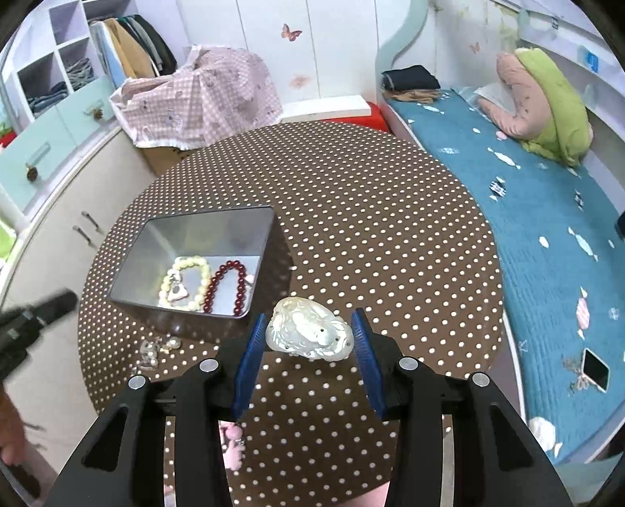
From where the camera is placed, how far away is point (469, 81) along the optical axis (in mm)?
1162

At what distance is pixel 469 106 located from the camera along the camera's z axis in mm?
1106

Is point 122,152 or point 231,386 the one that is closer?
point 231,386

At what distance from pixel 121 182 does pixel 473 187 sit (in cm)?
135.4

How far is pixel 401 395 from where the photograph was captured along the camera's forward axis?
6.4 centimetres

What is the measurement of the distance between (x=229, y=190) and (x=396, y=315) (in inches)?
10.70

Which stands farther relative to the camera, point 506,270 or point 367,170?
point 506,270

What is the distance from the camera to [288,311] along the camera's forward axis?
0.12 metres

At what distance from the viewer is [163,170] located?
40.01 inches

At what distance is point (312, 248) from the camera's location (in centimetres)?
24.5

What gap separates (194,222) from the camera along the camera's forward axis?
209 millimetres

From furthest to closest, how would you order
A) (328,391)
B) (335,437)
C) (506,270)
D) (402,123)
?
(402,123)
(506,270)
(328,391)
(335,437)

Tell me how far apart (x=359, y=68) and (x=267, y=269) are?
1.64 metres

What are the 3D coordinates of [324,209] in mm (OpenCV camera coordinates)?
(14, -50, 276)

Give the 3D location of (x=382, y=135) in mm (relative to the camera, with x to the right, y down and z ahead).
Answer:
(117, -196, 368)

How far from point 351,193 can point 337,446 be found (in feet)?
0.85

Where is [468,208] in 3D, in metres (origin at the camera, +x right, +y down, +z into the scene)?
(0.184, -0.054, 0.247)

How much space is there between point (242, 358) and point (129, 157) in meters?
1.19

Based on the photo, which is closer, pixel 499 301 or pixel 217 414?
pixel 217 414

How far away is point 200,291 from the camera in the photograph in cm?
22.4

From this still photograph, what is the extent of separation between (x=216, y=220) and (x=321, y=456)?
0.21 metres

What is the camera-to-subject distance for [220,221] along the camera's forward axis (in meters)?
0.21

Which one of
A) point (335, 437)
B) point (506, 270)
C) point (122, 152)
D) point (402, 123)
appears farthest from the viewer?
point (402, 123)
